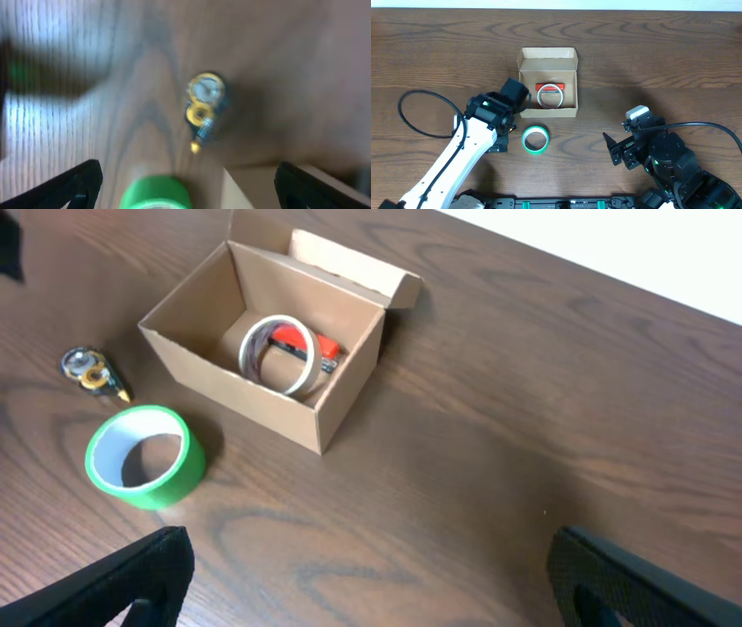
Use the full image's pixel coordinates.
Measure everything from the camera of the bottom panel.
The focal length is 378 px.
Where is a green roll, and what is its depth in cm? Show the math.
Position in the image: (164, 488)
Endpoints: (112, 415), (174, 502)
Apparent size = sqrt((174 - 112)**2 + (502 - 415)**2) = 107 px
Physical size ~ 10.0 cm
Distance from the camera = focal length * physical size / apparent size = 378 * 10.0 / 107 = 35.3 cm
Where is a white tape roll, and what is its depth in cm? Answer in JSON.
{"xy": [247, 351], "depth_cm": 41.7}
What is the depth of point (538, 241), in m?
0.582
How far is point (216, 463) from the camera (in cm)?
38.8
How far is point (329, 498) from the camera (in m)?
0.379
